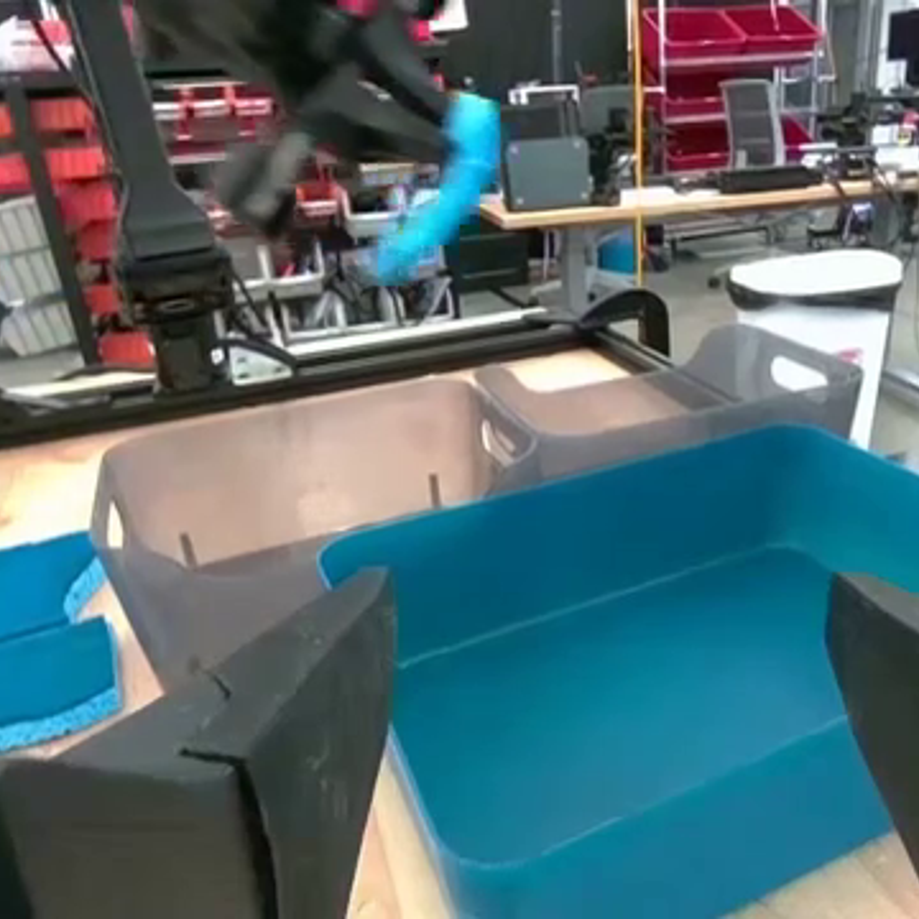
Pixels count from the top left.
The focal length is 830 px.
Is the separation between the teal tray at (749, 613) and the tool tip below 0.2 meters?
no

